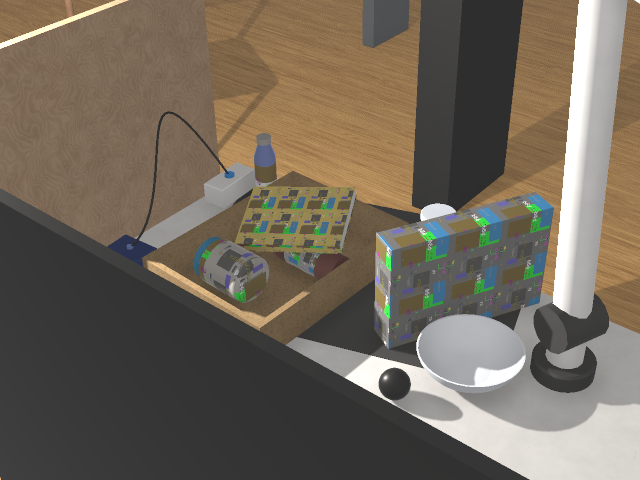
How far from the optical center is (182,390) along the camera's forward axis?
112.8cm

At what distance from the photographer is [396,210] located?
1900 mm

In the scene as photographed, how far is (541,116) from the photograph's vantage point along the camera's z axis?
155.75 inches

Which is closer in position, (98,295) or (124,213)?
(98,295)

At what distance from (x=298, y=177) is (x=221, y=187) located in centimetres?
16.4

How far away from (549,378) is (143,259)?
2.413 feet

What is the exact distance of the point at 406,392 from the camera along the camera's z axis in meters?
1.43

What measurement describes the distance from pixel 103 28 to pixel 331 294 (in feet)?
2.20

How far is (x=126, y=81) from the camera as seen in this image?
1.83 meters

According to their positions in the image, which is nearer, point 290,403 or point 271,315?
point 290,403

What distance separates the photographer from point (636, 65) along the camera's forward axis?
14.313 ft

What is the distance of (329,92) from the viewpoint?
418.7 cm

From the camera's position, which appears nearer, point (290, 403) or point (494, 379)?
point (290, 403)

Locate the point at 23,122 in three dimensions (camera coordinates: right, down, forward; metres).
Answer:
(-0.542, -0.215, 1.670)

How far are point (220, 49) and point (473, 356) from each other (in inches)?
133.09

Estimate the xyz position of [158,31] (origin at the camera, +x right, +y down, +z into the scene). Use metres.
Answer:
(-0.326, -0.421, 1.846)

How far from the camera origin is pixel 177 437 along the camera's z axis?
3.932 ft
